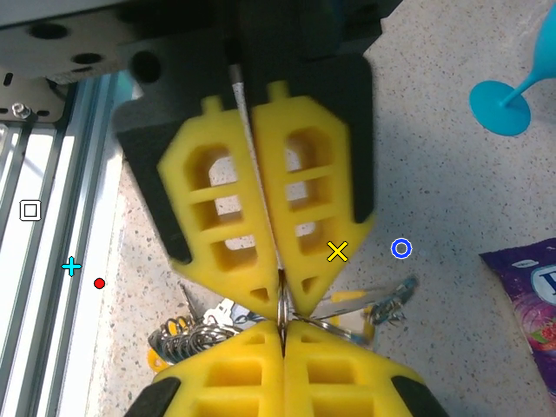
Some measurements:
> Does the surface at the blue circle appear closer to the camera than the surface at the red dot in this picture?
No
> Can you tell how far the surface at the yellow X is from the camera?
From where the picture was taken, the surface at the yellow X is about 3.5 inches away.
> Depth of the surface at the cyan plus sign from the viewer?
The camera sees the surface at the cyan plus sign at a depth of 11.0 inches.
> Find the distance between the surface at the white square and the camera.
In camera coordinates, the surface at the white square has a depth of 11.4 inches.
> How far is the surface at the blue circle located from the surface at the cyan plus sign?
Taking depth into account, the surface at the blue circle and the surface at the cyan plus sign are 11.4 inches apart.
